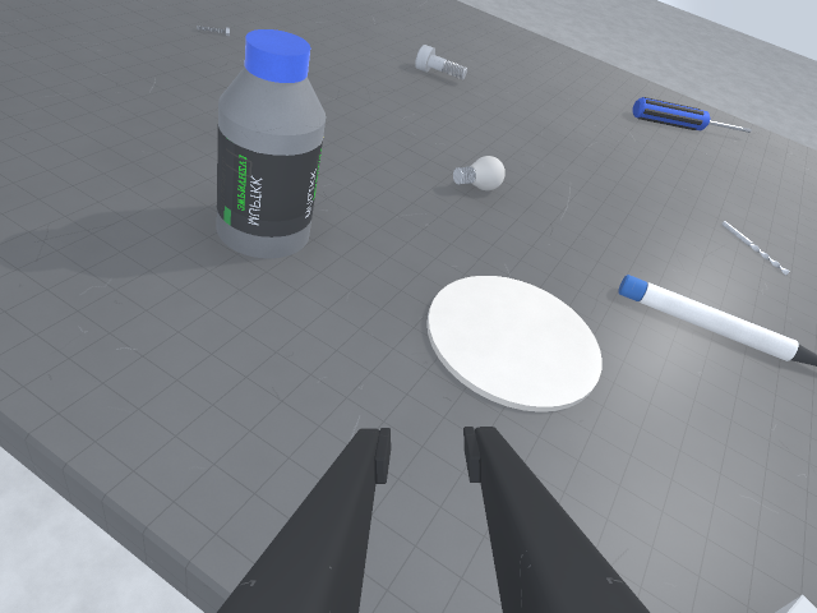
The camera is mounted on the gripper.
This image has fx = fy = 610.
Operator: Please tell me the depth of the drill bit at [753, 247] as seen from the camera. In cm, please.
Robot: 47.5 cm
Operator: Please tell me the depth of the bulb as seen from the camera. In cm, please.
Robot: 43.4 cm
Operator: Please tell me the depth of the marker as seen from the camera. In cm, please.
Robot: 37.6 cm
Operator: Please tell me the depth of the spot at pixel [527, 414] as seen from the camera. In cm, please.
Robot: 30.1 cm
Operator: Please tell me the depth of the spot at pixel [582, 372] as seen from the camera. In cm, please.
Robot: 32.5 cm
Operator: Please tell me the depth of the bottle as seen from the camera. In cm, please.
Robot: 29.7 cm
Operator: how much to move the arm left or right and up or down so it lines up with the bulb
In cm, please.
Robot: right by 4.0 cm; up by 8.2 cm
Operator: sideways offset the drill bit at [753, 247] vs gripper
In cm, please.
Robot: right by 25.5 cm
